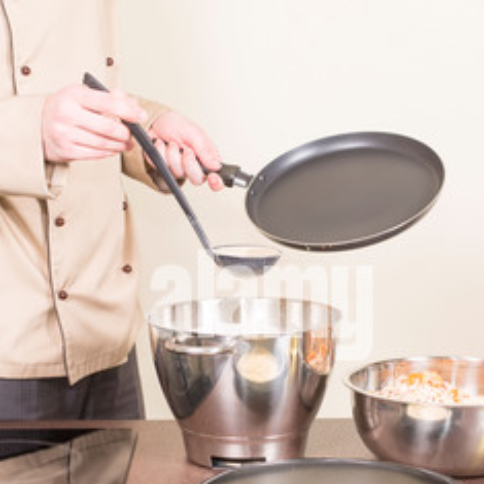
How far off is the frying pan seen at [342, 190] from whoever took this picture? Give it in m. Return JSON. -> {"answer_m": 2.08}
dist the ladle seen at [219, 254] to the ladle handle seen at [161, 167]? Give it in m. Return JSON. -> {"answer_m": 0.12}
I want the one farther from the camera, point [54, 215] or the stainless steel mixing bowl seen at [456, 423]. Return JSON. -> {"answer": "point [54, 215]"}
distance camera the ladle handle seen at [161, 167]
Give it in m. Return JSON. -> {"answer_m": 2.01}
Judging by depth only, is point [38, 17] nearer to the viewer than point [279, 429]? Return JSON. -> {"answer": false}
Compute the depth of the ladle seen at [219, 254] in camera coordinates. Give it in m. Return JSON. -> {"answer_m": 2.05}
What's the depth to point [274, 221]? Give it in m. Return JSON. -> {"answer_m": 2.05}
